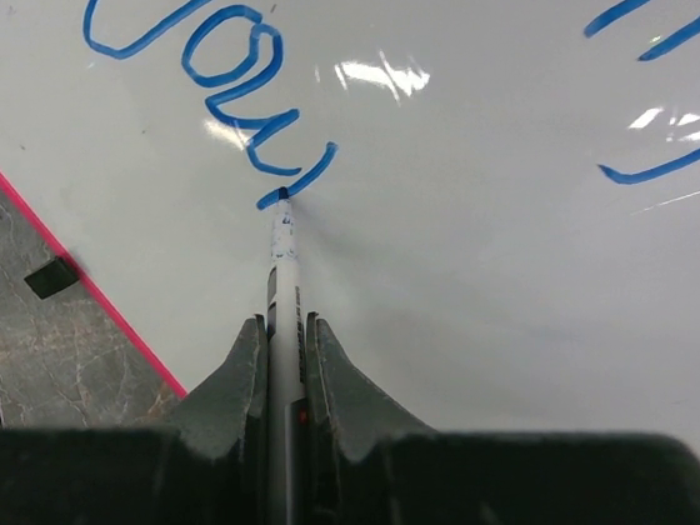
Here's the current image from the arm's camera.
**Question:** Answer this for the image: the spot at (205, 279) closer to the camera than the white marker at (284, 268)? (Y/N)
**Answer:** N

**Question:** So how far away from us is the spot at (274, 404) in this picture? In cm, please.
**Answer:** approx. 8.7 cm

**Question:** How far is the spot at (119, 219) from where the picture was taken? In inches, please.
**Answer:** approx. 8.2 in

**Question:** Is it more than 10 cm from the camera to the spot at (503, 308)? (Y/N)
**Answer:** Y

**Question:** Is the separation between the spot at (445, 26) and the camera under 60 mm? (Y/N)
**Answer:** N

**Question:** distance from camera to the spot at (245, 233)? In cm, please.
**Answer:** approx. 19.5 cm

